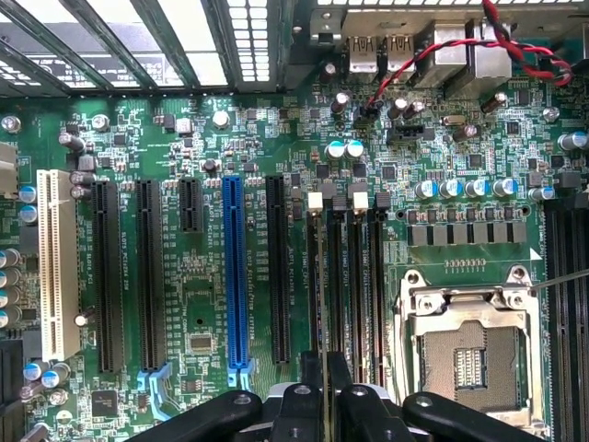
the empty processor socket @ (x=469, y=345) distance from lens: 0.183 metres
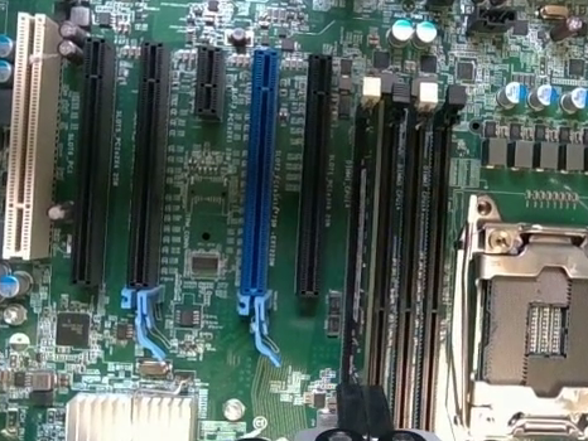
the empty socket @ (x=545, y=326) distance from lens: 0.192 metres
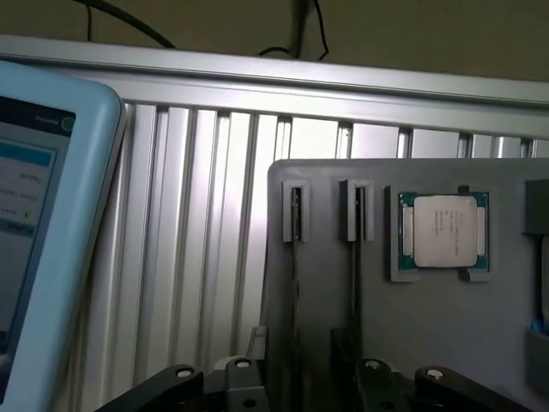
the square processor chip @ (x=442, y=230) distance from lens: 0.196 metres
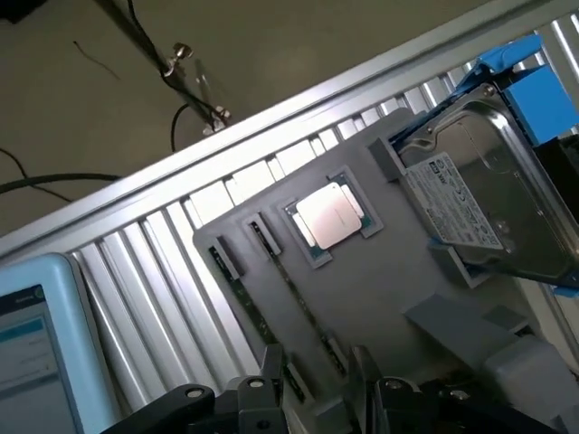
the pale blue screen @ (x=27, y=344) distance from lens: 0.263 metres
